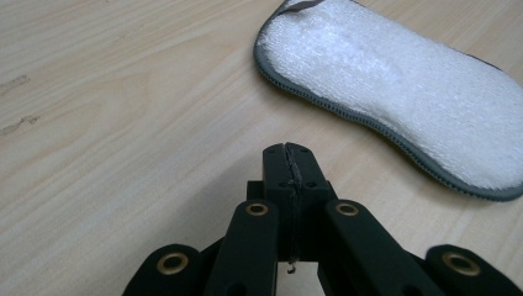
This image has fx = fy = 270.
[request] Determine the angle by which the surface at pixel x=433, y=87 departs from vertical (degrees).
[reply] 89
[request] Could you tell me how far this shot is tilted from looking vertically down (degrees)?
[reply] 25
